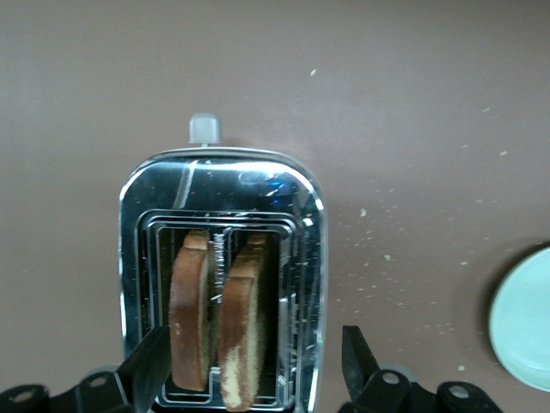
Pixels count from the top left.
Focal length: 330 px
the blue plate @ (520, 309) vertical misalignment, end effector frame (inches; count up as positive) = -3.4
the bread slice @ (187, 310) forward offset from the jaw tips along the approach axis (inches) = 1.6
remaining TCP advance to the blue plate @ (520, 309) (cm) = 25.2
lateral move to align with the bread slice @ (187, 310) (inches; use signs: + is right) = -1.8
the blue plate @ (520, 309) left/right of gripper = right
